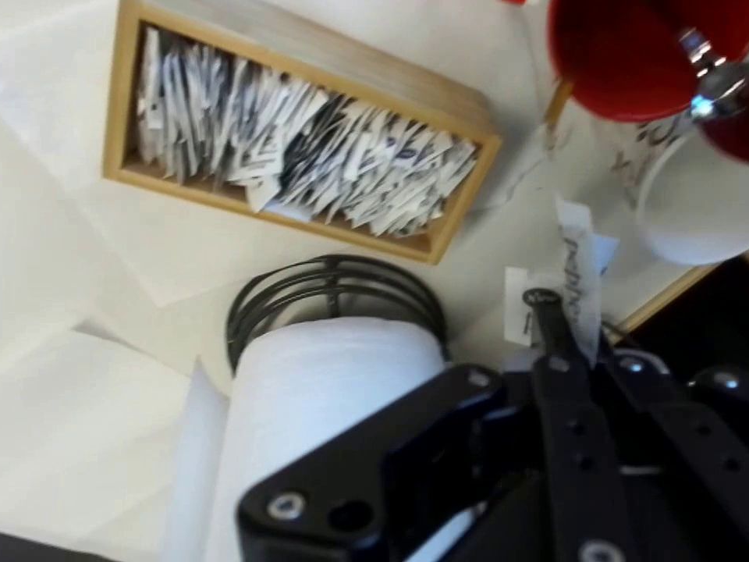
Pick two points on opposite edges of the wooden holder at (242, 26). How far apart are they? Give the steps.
Real size: about 17.9 cm
Opposite edges: (112, 71), (488, 171)
Apparent size = sqrt((488 - 112)^2 + (171 - 71)^2) = 389 px
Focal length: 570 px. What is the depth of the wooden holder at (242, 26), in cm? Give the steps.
Depth = focal length * real size / apparent size = 570 * 17.9 / 389 = 26.2 cm
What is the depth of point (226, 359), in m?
0.450
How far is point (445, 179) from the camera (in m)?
0.303
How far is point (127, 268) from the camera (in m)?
0.381
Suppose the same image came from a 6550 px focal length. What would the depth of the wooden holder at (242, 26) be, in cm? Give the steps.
Depth = focal length * real size / apparent size = 6550 * 17.9 / 389 = 301.4 cm
